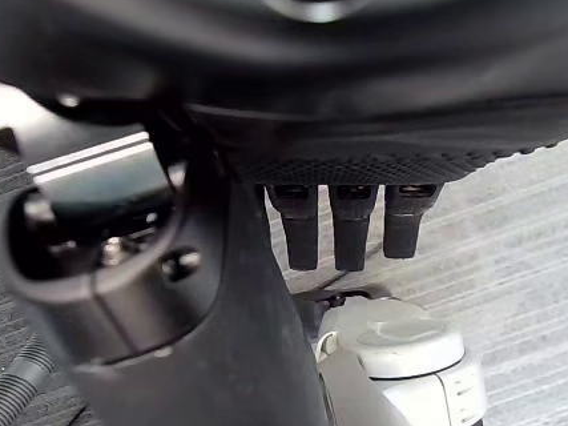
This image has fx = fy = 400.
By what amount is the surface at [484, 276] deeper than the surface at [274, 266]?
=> 20.9 inches
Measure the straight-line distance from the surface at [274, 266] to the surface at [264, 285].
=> 0.2 inches
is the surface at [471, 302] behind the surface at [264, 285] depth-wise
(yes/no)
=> yes
